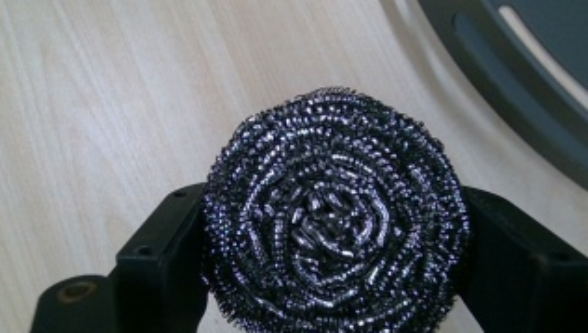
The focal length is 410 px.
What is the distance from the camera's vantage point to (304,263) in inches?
3.10

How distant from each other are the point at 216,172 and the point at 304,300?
0.103 feet

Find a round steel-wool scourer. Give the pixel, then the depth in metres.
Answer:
[335,231], 0.078 metres

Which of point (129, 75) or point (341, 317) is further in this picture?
point (129, 75)

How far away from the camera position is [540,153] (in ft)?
0.570

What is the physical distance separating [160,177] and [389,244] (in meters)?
0.129

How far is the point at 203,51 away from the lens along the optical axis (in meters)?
0.185

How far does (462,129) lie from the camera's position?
0.177m

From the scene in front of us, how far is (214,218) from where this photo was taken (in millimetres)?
83

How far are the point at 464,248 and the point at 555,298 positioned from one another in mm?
19

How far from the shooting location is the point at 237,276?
8.1 centimetres

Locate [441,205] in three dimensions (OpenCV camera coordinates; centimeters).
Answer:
(2.9, 0.8, 8.0)

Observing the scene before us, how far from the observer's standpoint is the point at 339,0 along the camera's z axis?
185 mm

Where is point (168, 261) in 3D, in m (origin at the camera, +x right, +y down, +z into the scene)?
(-0.021, 0.016, 0.068)

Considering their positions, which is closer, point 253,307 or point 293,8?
point 253,307

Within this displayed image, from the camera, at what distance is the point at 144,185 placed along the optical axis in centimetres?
18.0

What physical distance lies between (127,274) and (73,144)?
5.47 inches

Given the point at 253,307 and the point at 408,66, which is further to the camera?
the point at 408,66
